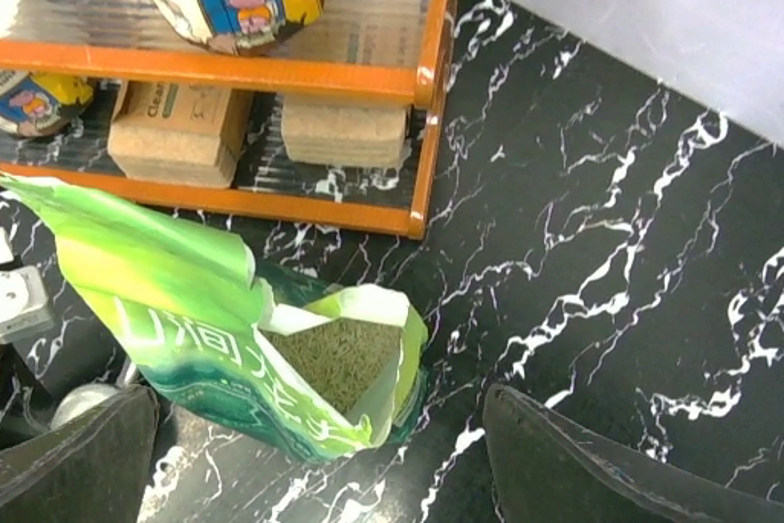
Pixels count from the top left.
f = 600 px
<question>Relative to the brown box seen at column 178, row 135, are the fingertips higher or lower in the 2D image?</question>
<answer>Lower.</answer>
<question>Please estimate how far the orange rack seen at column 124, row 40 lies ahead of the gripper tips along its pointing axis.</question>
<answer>35.6 cm.</answer>
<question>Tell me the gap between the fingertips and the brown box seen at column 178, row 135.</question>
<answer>39.8 cm.</answer>
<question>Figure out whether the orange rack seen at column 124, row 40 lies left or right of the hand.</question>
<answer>Left.</answer>
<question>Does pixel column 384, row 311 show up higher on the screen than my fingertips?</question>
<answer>Yes.</answer>
